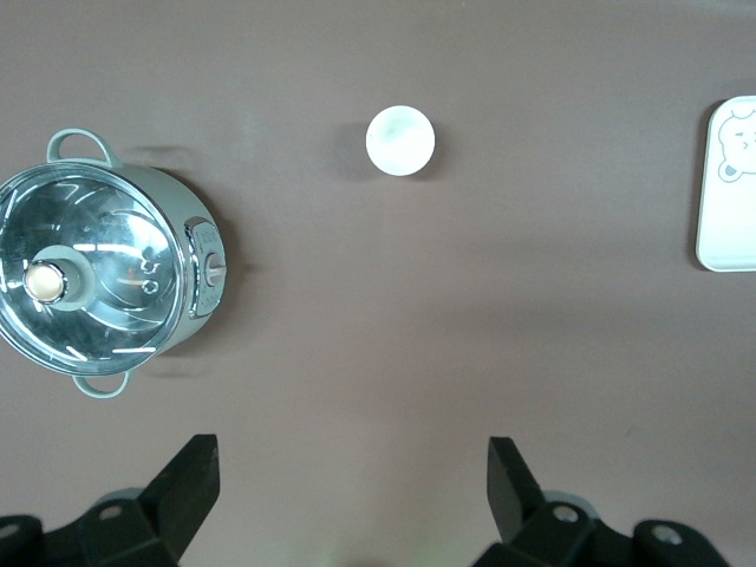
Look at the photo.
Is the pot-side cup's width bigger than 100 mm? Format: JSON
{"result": false}

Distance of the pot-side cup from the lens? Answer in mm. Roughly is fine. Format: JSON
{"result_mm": 528}

